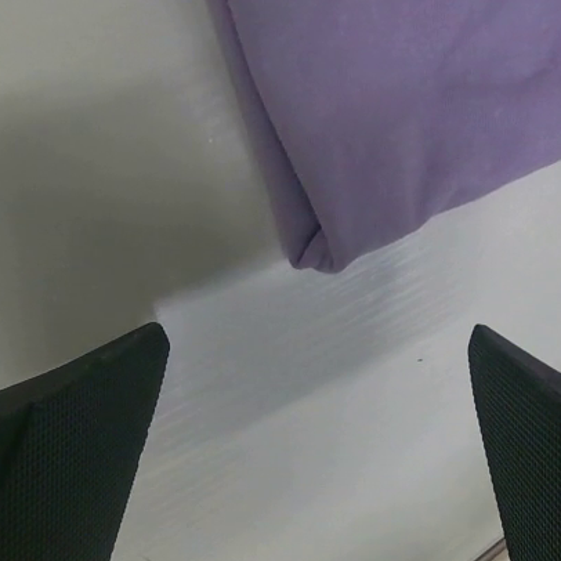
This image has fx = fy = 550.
Work out how far the gripper fingertips are from the lavender cloth at (429, 68). Use a full sentence.
Answer:
The straight-line distance between the gripper tips and the lavender cloth at (429, 68) is 89 millimetres.
